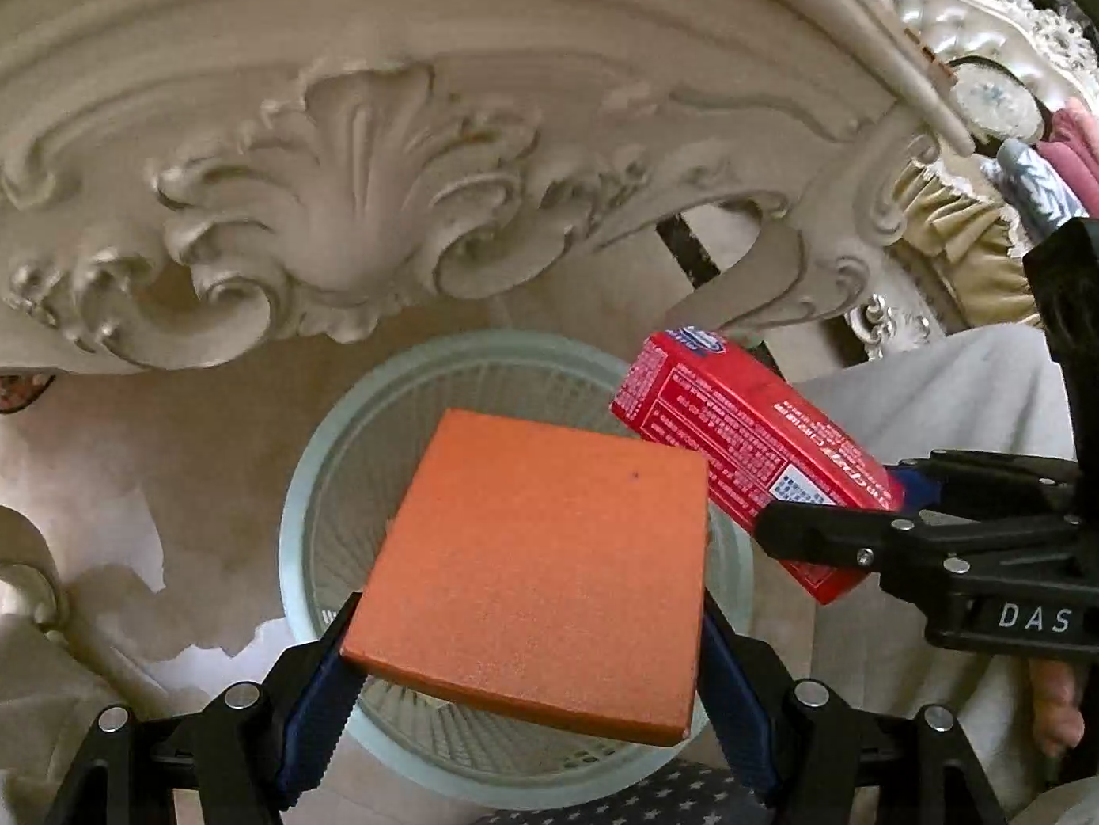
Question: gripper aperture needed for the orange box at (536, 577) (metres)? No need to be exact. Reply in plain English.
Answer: I'd say 0.07 m.

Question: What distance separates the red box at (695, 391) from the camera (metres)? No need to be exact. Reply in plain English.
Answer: Somewhere near 0.15 m.

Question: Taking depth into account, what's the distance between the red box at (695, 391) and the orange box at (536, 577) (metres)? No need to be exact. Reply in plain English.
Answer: The distance is about 0.09 m.

